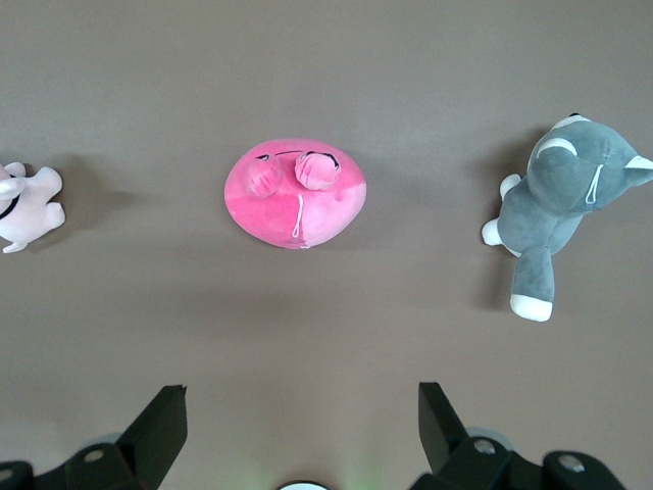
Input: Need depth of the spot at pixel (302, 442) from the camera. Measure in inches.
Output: 26.9 in.
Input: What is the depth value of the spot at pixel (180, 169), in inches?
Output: 24.3 in.
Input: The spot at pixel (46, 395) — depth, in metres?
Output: 0.687 m.
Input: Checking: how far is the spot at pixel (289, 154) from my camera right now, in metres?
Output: 0.474 m.
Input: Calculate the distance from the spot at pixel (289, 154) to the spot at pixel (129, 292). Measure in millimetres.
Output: 384 mm.
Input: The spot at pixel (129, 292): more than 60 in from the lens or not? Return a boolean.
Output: False
